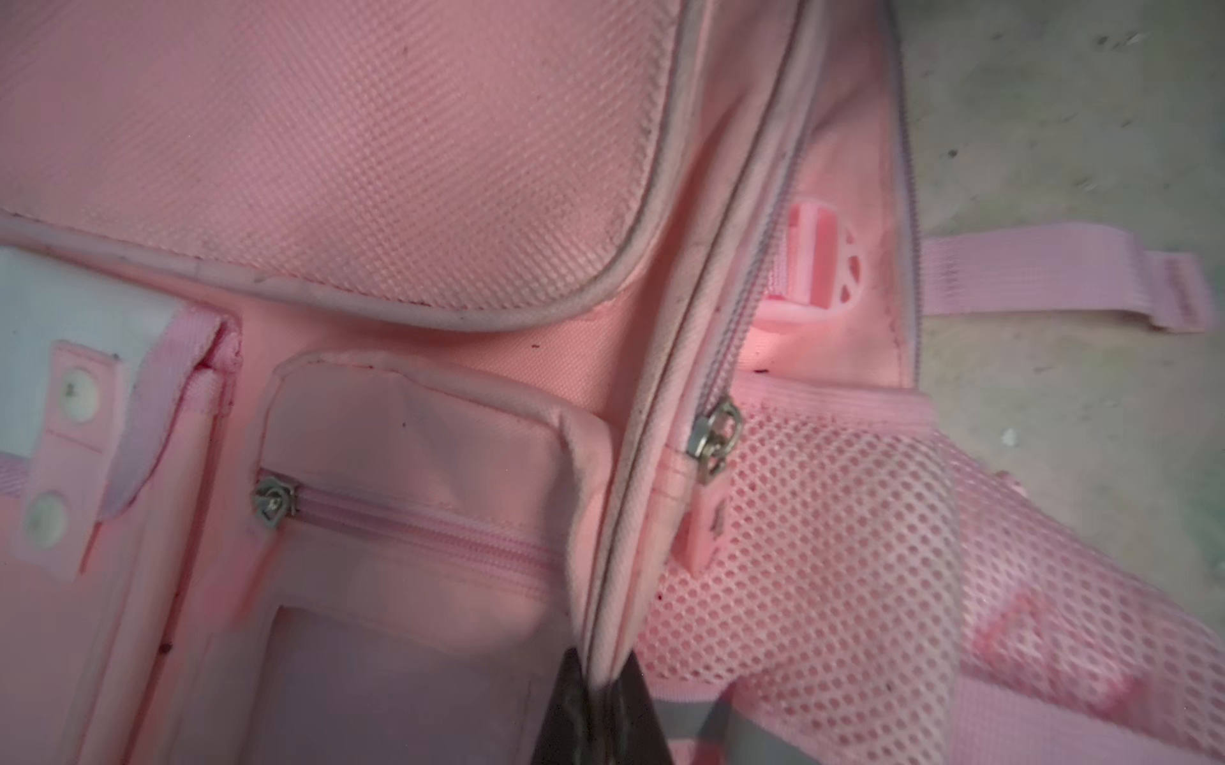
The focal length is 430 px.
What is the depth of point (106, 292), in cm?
11.2
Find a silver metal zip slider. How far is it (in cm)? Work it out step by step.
Location: (716, 428)
Edges: (698, 469), (731, 399)
Apparent span = sqrt((731 - 698)**2 + (469 - 399)**2) = 77 px
Physical span ~ 1.4 cm
Distance = focal length * physical span / apparent span = 430 * 1.4 / 77 = 7.8 cm
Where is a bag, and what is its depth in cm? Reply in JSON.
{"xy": [508, 455], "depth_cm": 8.6}
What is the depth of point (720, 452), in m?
0.08
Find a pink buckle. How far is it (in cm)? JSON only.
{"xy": [87, 450], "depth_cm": 11.1}
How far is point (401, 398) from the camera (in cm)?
9.3
